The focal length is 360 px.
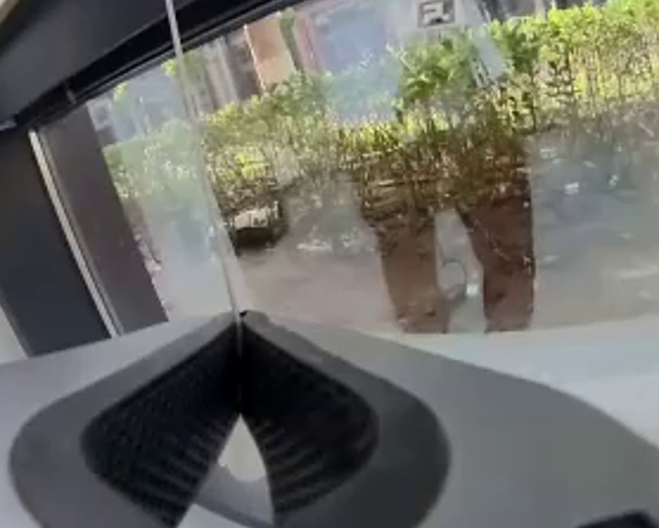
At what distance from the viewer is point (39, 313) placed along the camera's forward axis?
16.48 inches

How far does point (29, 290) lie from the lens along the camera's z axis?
402mm

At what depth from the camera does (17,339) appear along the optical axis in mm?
407

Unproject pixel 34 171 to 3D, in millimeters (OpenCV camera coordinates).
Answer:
(-395, -98, 372)

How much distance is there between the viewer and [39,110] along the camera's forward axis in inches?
11.29

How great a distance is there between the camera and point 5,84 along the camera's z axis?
22.1 centimetres

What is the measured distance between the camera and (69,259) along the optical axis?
17.48 inches

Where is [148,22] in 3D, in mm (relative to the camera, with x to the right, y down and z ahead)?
(-102, -134, 153)

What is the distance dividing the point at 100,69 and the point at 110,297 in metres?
0.379

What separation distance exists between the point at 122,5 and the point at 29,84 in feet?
0.495

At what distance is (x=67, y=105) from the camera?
27.1cm

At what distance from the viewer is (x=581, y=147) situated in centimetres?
28.3
